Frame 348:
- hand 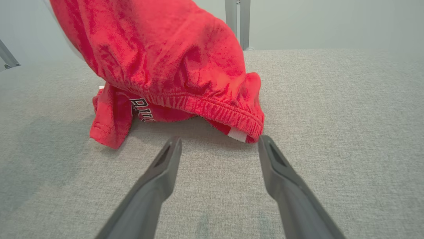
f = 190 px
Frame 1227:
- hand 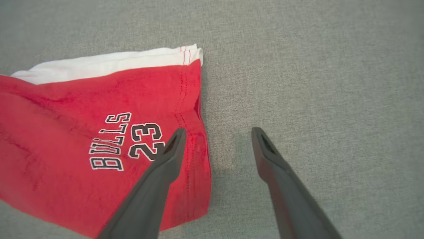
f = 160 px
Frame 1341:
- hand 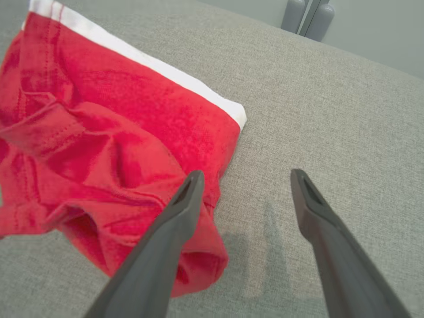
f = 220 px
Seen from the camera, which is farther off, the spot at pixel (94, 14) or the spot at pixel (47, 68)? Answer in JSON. {"estimate": "spot at pixel (94, 14)"}
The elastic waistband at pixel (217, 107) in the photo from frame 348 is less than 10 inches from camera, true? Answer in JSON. {"estimate": true}
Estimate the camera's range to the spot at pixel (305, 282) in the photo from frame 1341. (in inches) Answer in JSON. {"estimate_in": 6.2}
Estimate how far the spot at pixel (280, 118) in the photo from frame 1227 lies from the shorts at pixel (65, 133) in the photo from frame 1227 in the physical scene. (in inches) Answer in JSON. {"estimate_in": 7.6}
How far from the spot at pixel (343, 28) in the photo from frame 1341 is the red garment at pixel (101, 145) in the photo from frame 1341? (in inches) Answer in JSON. {"estimate_in": 23.5}
